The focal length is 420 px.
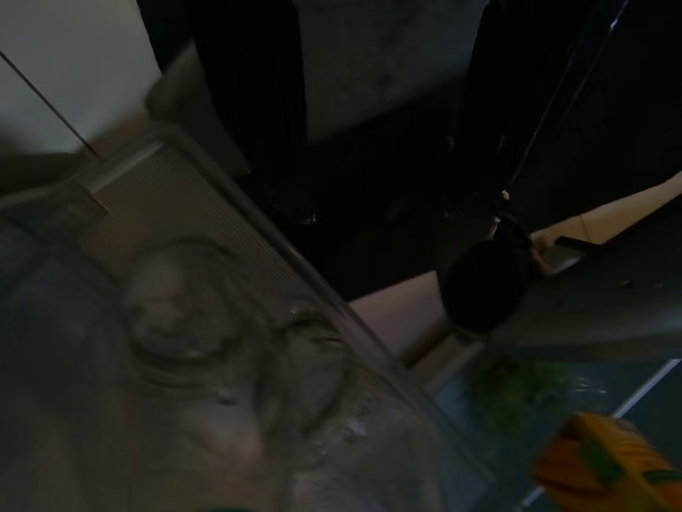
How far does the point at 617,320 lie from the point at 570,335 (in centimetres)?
3.3

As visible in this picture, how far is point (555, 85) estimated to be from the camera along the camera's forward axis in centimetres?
6.6

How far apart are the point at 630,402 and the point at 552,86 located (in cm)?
57.9

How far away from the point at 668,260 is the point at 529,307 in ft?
0.322

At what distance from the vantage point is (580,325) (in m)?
0.282

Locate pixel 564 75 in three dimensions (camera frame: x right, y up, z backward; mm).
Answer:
(35, 29, -65)

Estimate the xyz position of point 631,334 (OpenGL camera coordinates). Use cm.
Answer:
(17.9, -4.4, -25.7)

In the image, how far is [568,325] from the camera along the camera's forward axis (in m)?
0.288

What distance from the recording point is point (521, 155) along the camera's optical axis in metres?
0.079

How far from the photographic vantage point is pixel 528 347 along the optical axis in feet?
1.048

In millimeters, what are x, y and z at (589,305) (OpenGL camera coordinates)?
(165, -28, -279)

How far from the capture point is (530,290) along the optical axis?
33.4 centimetres

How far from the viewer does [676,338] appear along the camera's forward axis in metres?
0.243

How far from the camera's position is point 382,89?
557 mm

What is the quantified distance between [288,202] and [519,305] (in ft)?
0.943

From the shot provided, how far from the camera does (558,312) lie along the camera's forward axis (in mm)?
297
